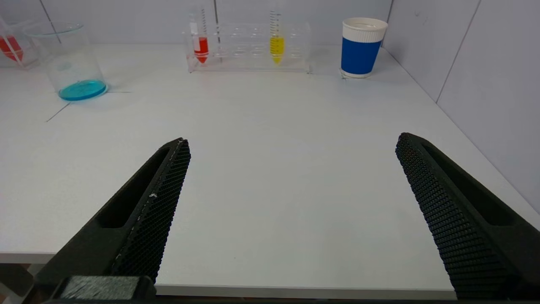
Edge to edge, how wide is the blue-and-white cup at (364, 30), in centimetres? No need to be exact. 6cm
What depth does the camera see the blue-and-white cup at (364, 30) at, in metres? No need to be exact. 0.46m
